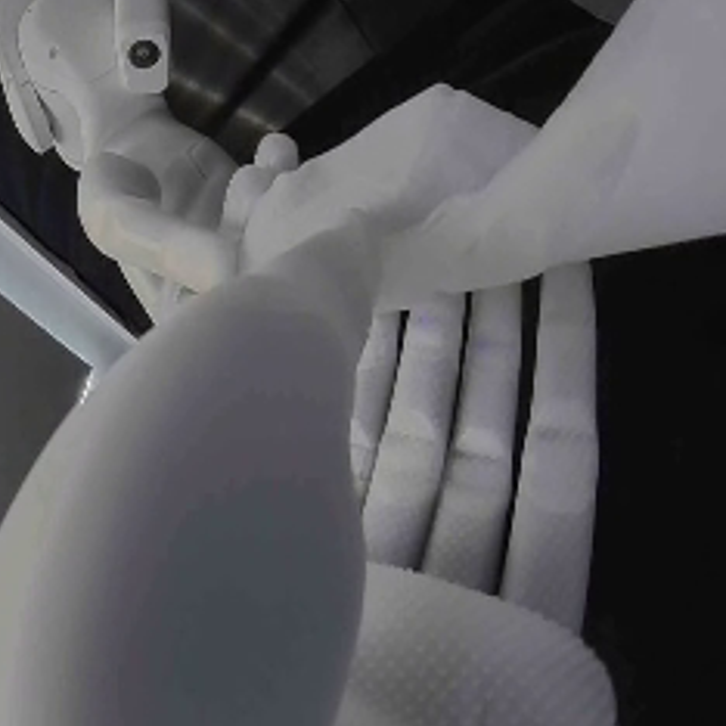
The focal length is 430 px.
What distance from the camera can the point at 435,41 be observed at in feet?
3.218

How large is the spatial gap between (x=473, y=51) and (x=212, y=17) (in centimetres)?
65.8

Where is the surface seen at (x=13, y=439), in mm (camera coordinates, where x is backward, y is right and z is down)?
(-997, -1070, 202)

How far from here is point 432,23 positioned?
3.110 feet

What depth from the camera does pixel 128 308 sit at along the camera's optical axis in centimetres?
143.7

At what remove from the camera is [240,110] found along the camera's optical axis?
108.3cm

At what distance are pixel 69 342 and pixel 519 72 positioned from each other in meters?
1.516

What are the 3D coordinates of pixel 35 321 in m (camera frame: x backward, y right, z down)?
(-1.139, -1.105, -0.116)

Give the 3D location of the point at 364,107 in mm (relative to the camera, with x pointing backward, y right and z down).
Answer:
(-1107, 25, -568)

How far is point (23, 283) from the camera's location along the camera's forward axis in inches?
43.80

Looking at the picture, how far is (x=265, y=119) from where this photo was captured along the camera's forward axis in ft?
3.652

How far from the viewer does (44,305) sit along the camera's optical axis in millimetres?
1179

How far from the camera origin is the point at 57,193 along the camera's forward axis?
109.8cm

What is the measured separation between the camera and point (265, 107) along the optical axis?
1.088 m

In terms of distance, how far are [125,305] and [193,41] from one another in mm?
868

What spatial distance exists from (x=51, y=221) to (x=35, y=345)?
0.364 meters
